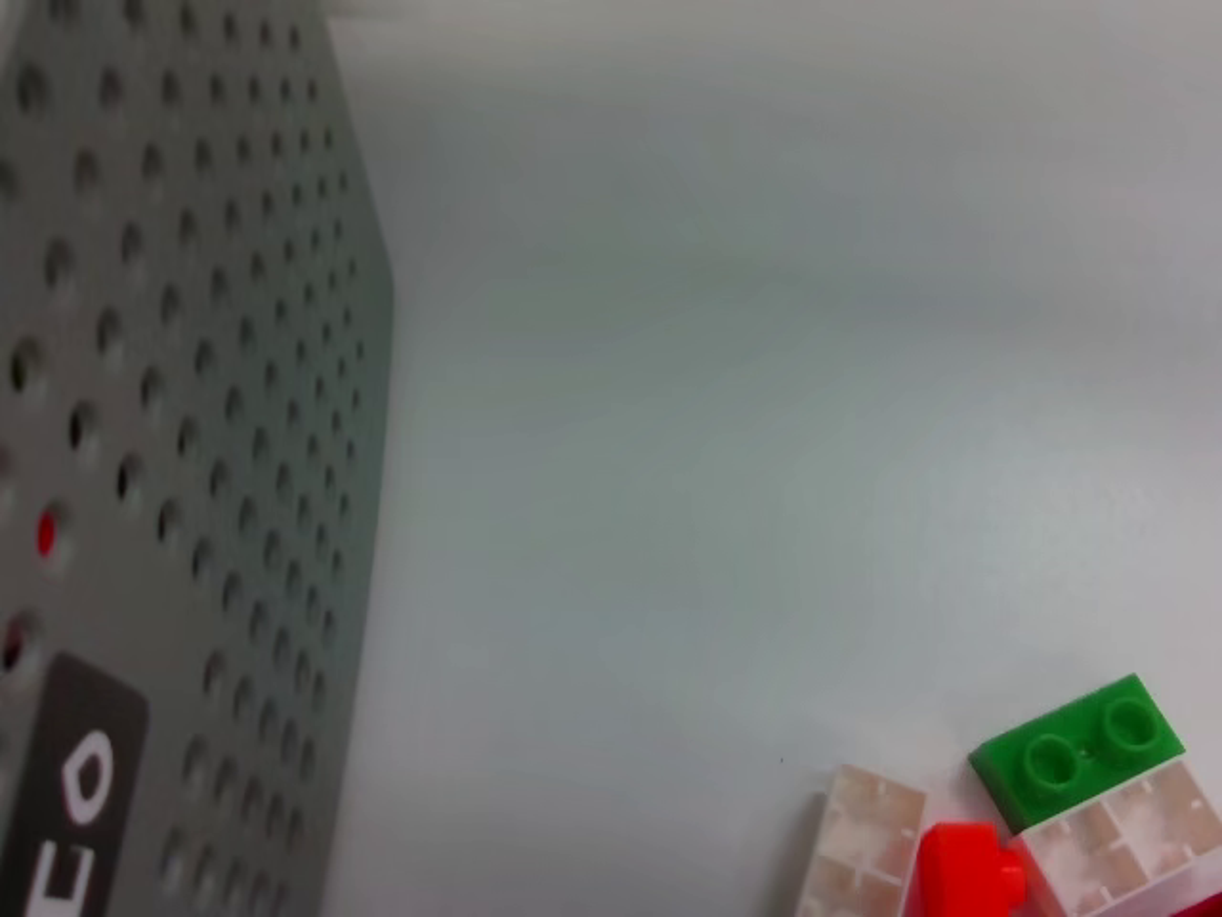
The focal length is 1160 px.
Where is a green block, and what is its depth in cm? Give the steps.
Location: (1089, 746)
Endpoints: (992, 792), (1160, 711)
Apparent size = sqrt((1160 - 992)^2 + (792 - 711)^2) = 187 px
Real size: about 3.1 cm
Depth = focal length * real size / apparent size = 1160 * 3.1 / 187 = 19.2 cm
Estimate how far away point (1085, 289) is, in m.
0.248
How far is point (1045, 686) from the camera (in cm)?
20.9
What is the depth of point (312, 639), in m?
0.173
